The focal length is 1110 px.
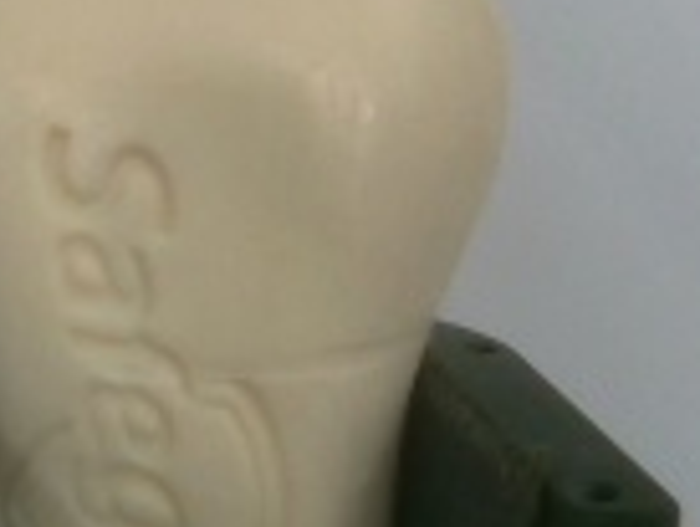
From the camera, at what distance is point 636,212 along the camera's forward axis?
0.770 feet

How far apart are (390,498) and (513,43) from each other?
0.152 meters

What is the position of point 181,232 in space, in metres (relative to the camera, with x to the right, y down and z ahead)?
(-0.012, -0.002, 0.080)

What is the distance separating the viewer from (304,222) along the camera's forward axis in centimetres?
8.2

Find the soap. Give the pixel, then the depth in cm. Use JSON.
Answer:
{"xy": [145, 222], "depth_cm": 8.0}

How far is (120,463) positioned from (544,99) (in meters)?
0.165

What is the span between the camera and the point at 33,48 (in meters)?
0.078

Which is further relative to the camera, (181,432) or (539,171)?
(539,171)

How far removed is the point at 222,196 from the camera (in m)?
0.080

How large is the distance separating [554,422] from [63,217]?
0.039 metres

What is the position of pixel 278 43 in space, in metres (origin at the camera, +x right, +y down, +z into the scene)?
(-0.005, -0.015, 0.079)

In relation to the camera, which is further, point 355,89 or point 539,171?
point 539,171

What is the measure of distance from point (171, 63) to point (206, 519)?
3.4 cm

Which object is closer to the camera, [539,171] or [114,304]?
[114,304]

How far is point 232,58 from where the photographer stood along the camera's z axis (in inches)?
3.11

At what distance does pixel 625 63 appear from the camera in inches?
9.43

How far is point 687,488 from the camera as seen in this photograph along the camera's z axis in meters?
0.228

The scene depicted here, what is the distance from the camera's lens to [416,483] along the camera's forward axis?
0.094 metres
